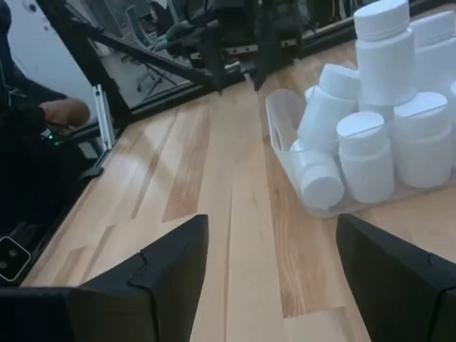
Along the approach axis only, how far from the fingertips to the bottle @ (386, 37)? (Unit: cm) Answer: Roughly 13.8 cm
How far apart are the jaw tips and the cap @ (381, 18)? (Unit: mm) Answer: Roughly 178 mm
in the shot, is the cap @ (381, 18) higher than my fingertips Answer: Yes
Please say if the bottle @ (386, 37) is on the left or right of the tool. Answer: Right
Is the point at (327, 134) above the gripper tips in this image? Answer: Yes
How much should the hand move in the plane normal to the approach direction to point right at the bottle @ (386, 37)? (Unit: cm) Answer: Right: 8.9 cm; up: 6.9 cm
